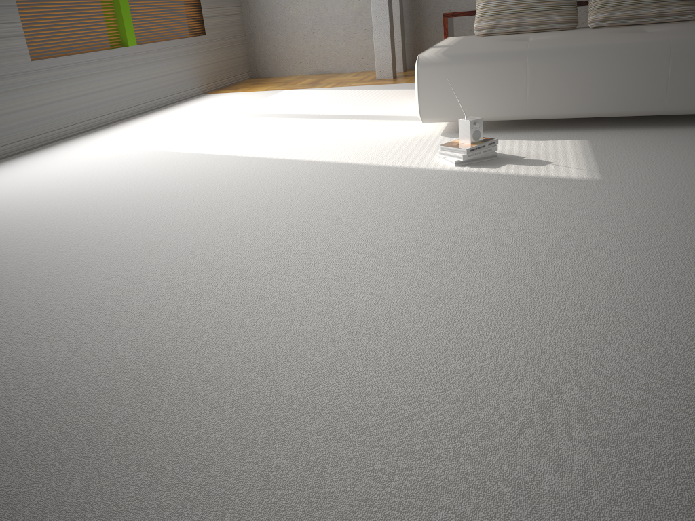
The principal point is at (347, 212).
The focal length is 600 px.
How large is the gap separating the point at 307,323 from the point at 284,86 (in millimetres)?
5796

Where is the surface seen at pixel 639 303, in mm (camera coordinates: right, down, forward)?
(823, 256, 1689)

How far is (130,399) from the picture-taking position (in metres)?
1.48

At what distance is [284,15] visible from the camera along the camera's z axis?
802 cm

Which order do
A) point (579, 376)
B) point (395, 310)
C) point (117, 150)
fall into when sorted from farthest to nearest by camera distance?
1. point (117, 150)
2. point (395, 310)
3. point (579, 376)

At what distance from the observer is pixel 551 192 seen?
266 cm

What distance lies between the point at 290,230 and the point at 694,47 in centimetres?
253

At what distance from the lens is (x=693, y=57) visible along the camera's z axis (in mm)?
3352

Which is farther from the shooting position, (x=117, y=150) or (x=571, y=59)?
(x=117, y=150)

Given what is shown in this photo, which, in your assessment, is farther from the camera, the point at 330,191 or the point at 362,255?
the point at 330,191

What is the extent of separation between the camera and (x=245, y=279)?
2080 millimetres

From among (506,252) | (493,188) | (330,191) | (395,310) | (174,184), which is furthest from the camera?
(174,184)

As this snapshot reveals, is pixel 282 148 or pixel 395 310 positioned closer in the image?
pixel 395 310

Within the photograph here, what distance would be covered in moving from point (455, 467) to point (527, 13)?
424cm

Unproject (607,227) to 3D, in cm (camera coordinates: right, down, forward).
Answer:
(97, 6, 222)

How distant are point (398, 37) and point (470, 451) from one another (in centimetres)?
668

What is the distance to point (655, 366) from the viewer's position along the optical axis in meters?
1.41

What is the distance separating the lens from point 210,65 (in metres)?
7.39

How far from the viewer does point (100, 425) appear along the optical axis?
4.56 ft

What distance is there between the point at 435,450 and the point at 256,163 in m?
2.68

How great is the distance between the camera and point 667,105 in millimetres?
3472

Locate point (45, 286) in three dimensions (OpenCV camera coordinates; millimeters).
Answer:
(-1100, 270, 2183)

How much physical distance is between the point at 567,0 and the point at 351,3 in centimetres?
363
